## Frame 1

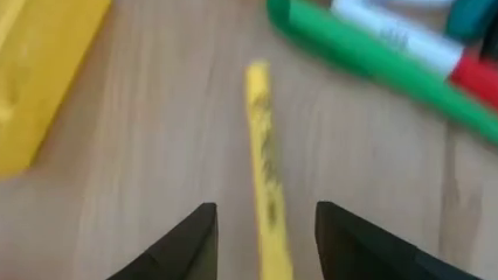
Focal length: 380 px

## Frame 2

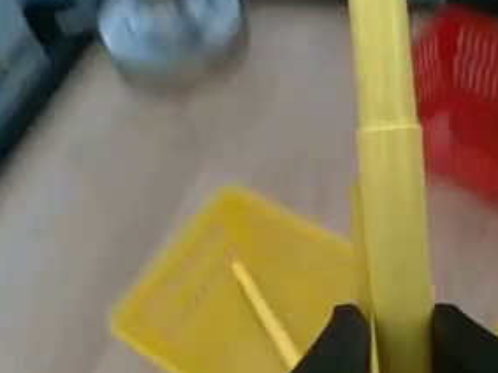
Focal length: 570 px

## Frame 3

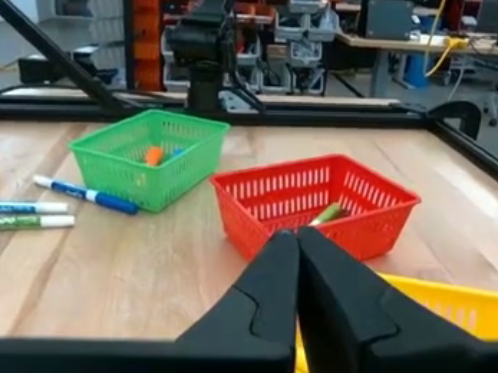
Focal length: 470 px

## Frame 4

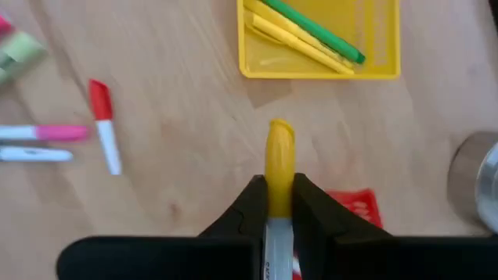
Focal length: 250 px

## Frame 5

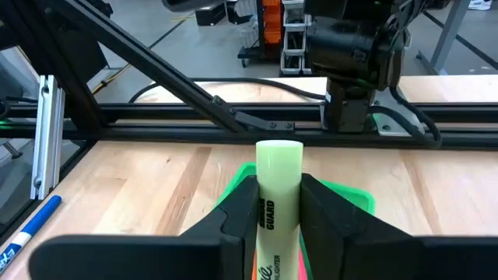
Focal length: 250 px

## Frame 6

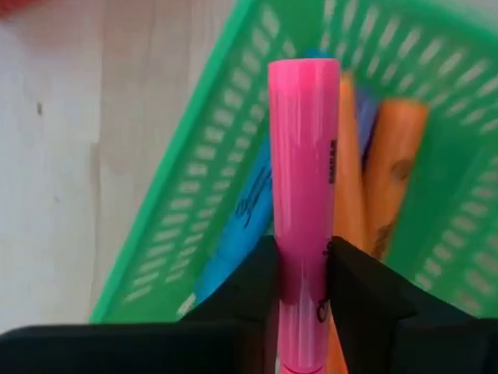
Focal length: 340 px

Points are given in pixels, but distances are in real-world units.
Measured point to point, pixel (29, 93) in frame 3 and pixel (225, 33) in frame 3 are 35.0 cm apart.
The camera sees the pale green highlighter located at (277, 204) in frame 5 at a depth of 9.2 cm.
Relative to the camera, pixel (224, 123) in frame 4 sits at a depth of 26.3 cm.
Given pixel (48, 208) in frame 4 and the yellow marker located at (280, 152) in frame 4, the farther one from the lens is pixel (48, 208) in frame 4.
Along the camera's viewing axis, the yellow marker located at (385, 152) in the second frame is 9.6 cm out.
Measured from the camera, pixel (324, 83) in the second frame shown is 49.8 cm away.
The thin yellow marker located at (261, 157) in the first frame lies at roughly 14.4 cm from the camera.
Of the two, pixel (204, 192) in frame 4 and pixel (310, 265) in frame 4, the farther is pixel (204, 192) in frame 4.
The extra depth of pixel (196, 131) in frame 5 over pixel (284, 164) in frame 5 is 21.6 cm.
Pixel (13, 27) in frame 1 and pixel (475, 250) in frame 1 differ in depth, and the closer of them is pixel (13, 27) in frame 1.
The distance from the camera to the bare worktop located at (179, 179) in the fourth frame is 25.5 cm.
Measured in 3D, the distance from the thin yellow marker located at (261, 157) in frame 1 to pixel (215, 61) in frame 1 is 4.7 cm.
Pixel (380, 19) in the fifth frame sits 19.2 cm from the camera.
